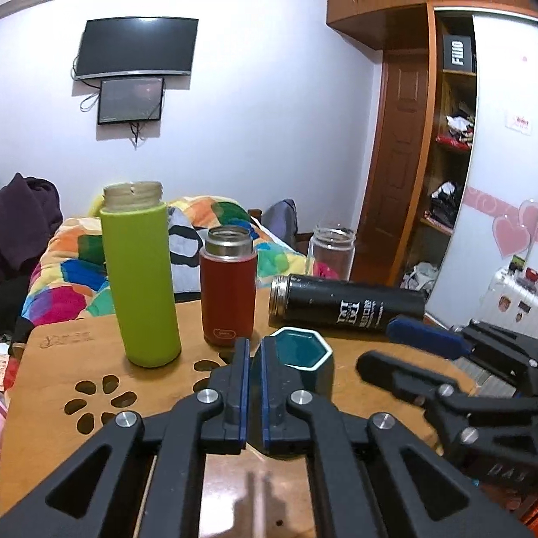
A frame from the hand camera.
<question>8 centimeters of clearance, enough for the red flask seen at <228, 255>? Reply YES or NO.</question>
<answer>YES</answer>
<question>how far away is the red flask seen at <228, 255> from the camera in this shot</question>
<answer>25.3 centimeters</answer>
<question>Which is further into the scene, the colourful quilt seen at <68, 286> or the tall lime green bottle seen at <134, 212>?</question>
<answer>The colourful quilt</answer>
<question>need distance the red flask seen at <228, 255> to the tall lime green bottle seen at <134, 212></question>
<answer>9.9 centimeters</answer>
